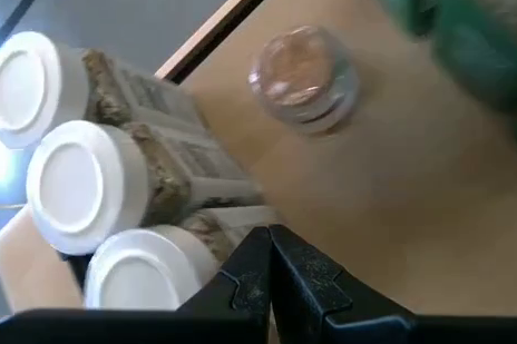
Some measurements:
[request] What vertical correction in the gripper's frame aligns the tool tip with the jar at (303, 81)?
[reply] up: 44 mm
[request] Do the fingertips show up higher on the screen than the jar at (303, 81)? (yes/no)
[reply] no
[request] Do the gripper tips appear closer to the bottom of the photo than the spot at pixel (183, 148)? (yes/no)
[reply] yes
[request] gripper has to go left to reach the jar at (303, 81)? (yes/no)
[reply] no
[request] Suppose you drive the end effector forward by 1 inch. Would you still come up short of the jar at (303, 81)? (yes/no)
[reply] yes
